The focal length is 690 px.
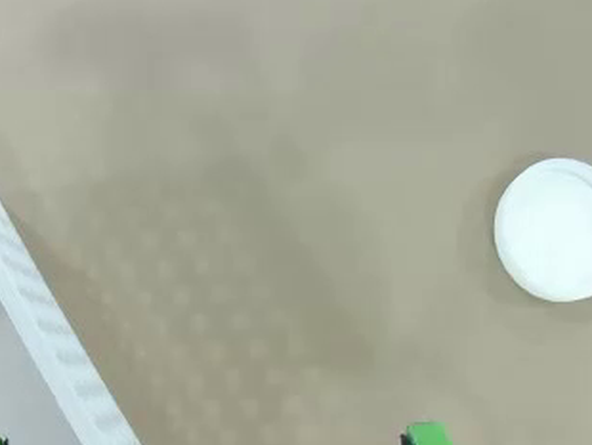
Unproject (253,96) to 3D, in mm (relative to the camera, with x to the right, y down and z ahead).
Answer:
(-16, -49, 266)

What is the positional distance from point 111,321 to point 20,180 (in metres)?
0.068

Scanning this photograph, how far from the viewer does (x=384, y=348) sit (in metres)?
0.251

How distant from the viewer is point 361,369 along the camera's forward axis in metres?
0.249

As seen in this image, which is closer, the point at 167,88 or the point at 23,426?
the point at 23,426

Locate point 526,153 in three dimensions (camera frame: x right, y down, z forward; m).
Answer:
(0.092, -0.028, 0.266)

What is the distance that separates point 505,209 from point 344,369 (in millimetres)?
84

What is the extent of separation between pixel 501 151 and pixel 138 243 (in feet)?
0.478

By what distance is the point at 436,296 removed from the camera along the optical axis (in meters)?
0.255

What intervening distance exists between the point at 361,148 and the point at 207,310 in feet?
0.279

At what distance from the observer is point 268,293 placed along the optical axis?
253mm

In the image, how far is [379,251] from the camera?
0.257 m

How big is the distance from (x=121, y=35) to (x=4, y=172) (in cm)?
7.3

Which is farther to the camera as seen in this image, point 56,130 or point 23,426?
point 56,130

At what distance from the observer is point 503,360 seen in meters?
0.252

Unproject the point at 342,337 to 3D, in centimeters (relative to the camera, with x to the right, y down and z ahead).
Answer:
(1.8, 4.2, 25.1)

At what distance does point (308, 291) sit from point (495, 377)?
0.258ft

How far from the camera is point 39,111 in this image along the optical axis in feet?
0.862

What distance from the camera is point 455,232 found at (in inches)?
10.21

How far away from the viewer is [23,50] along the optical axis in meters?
0.267
